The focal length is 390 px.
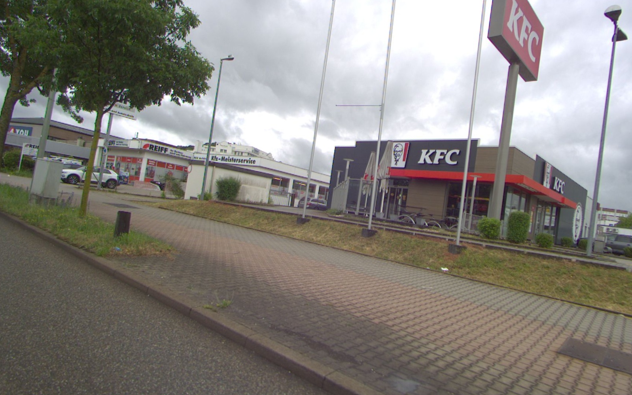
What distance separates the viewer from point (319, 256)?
32.4 ft

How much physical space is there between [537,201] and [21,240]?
2762 centimetres

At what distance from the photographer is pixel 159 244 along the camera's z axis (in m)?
8.11

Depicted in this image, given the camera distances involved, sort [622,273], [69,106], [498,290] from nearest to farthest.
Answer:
[498,290]
[622,273]
[69,106]

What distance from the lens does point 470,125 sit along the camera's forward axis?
1074cm

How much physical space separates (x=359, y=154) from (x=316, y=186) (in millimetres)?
17253

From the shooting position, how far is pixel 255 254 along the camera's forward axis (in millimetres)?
9026

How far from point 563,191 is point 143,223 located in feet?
101

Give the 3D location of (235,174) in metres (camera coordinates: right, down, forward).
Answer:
(-5.14, -1.42, 25.49)

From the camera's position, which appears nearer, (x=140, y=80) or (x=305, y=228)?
(x=140, y=80)

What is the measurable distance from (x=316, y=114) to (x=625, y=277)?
1044 centimetres

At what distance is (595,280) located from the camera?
8.31 meters

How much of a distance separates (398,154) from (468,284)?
20334 millimetres

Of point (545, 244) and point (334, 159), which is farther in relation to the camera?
point (334, 159)

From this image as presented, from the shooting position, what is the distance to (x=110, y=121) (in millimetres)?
25899

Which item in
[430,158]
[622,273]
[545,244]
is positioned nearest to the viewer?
[622,273]

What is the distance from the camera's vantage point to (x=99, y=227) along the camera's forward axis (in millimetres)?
8507

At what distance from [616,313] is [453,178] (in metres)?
17.1

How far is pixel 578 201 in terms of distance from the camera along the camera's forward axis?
1351 inches

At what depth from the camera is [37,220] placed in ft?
30.4

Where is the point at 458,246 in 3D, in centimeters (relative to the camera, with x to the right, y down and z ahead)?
(392, 131, 1049)

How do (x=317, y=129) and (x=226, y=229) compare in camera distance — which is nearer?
(x=226, y=229)

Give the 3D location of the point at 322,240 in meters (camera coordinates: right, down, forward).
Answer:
(0.24, 1.37, 12.93)
